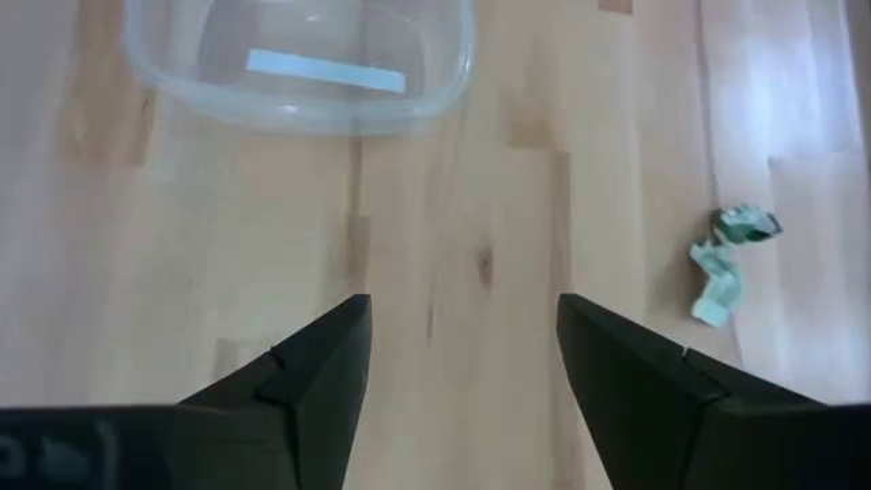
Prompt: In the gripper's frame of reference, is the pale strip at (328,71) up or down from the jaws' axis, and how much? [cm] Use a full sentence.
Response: For the arm to point straight at the pale strip at (328,71), its up/down shift in gripper coordinates is 5.8cm up.

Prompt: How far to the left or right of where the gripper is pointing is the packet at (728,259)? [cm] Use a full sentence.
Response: The lateral offset of the packet at (728,259) from the gripper fingertips is 15.3cm right.

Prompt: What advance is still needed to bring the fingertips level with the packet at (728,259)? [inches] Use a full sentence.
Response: The fingertips would draw even with the packet at (728,259) after a forward move of 5.1in.

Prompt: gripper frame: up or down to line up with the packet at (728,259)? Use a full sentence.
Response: For pointing at the packet at (728,259), the required vertical shift in the gripper frame is down.

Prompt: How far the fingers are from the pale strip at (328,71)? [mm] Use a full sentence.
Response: From the end effector fingertips to the pale strip at (328,71) it is 178mm.

